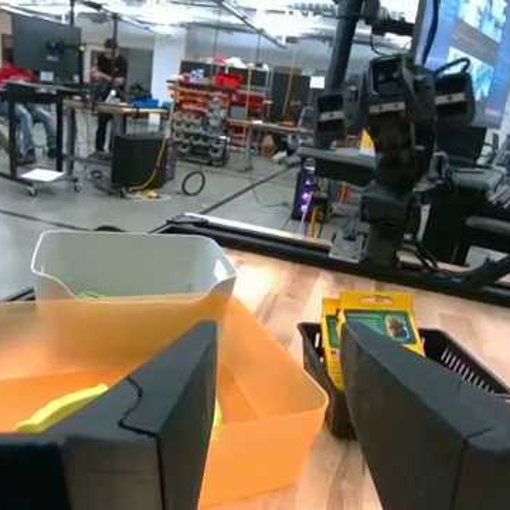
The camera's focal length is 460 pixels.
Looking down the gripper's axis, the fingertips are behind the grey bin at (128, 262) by 372 millimeters.
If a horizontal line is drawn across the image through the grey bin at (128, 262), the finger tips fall below it.
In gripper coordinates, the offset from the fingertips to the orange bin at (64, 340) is 160 millimeters to the left, 145 millimeters down and 249 millimeters forward.
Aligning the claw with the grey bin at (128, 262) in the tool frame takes 131 millimeters to the left and 119 millimeters down.
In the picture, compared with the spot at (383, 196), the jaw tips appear lower.
